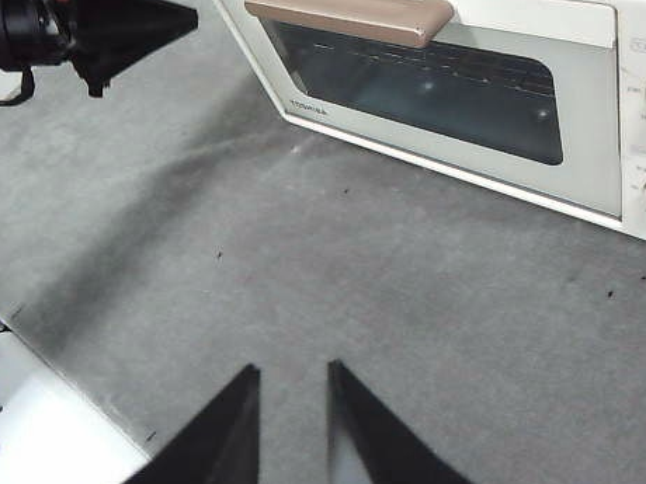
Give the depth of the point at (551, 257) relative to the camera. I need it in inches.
17.1 inches
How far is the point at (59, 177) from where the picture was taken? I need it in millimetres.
693 millimetres
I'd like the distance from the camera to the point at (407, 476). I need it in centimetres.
8.1 centimetres
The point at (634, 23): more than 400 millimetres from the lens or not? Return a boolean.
false
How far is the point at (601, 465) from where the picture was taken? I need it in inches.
14.1 inches
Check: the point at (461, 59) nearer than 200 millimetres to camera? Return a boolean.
false
